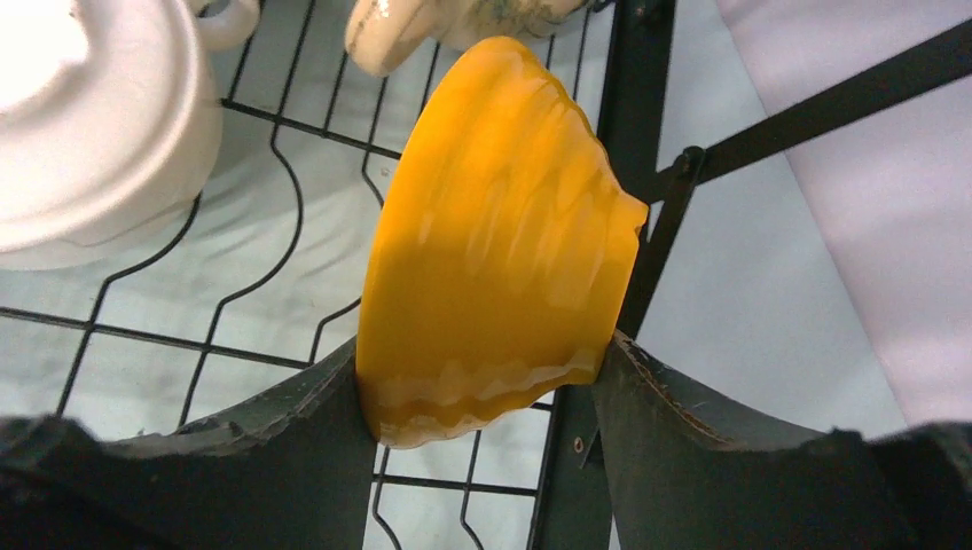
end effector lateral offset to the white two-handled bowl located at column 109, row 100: left: 0.10 m
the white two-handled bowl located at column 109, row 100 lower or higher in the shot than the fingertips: higher
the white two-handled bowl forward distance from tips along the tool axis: 0.03 m
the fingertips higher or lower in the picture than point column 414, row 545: higher
